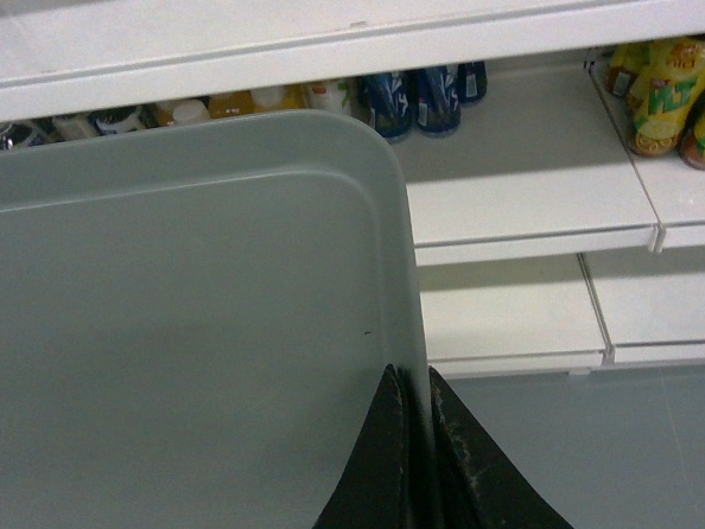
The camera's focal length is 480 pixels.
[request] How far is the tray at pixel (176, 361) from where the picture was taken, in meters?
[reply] ~0.116 m
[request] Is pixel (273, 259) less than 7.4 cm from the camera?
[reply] no
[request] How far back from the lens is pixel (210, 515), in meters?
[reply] ~0.096 m
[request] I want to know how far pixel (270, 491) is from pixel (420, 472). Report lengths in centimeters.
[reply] ~3.3 cm
